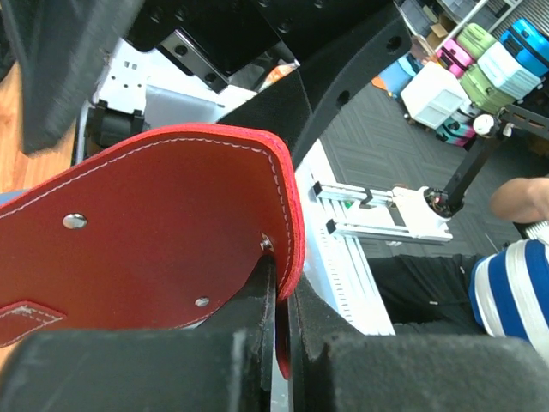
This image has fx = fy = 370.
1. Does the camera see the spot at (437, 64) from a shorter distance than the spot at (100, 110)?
No
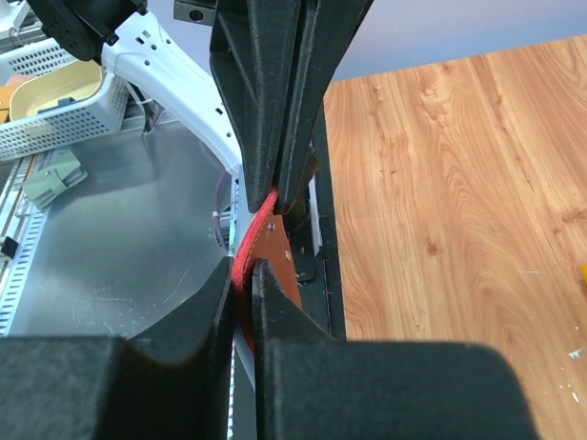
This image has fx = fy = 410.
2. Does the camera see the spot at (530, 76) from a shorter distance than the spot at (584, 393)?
No
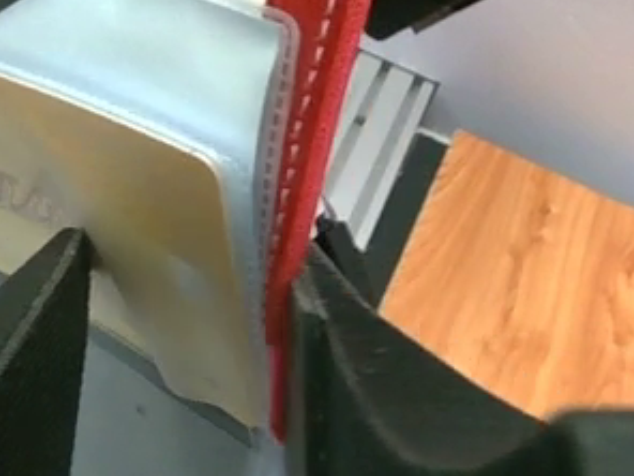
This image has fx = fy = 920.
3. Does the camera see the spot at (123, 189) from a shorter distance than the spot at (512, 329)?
Yes
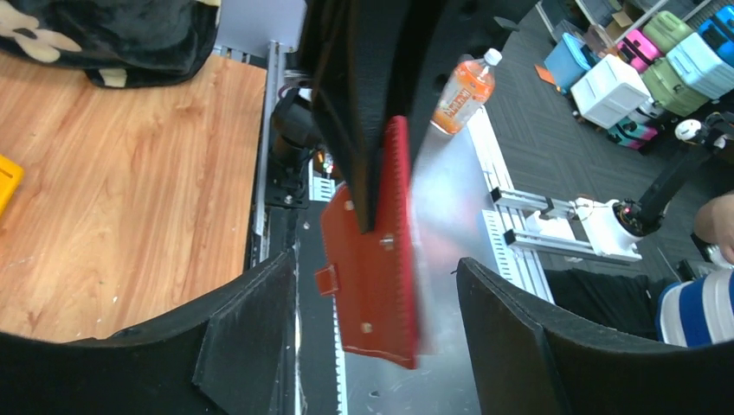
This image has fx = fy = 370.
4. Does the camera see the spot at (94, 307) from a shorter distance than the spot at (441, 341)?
Yes
